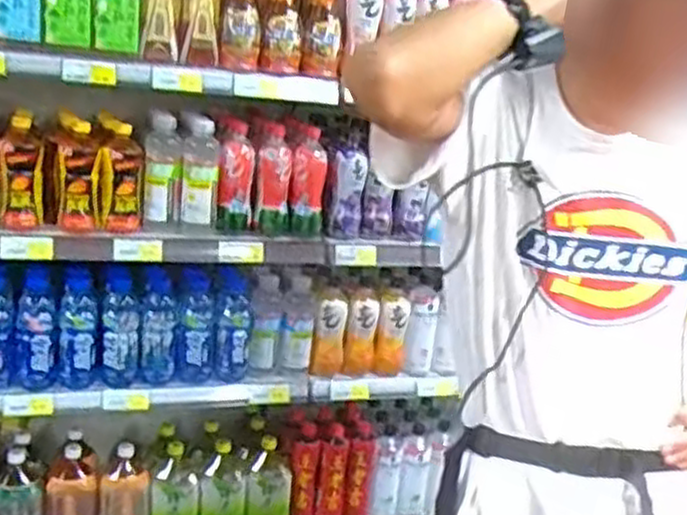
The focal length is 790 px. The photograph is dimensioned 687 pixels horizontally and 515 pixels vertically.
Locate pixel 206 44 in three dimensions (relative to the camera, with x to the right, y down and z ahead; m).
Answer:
(-0.252, -0.392, 1.469)

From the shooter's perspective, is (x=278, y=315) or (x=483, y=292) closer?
(x=483, y=292)

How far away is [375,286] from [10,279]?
2.418 feet

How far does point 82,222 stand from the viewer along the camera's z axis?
4.872 ft

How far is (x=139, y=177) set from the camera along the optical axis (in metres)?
1.503

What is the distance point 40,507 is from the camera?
159.7 centimetres

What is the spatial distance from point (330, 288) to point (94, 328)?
485mm

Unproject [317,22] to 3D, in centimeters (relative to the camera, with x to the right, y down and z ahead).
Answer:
(-4.9, -44.7, 151.8)

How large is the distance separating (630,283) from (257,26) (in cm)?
85.5

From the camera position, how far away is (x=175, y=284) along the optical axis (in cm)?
159.7

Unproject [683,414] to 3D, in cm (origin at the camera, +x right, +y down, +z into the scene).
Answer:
(43.8, 20.2, 101.4)

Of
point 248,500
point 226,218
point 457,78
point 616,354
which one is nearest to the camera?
point 457,78

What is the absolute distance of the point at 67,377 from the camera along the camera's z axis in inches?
59.69

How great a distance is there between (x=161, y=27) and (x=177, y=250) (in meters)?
0.413

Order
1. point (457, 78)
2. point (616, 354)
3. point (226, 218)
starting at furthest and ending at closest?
point (226, 218)
point (616, 354)
point (457, 78)

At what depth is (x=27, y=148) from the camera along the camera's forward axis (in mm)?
1432

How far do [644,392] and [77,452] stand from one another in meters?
1.155

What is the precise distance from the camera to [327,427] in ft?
5.754

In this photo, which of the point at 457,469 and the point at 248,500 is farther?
the point at 248,500

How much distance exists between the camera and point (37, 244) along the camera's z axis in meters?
1.454

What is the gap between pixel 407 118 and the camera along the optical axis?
30.87 inches

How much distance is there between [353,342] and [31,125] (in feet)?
2.522

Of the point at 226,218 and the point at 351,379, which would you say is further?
the point at 351,379
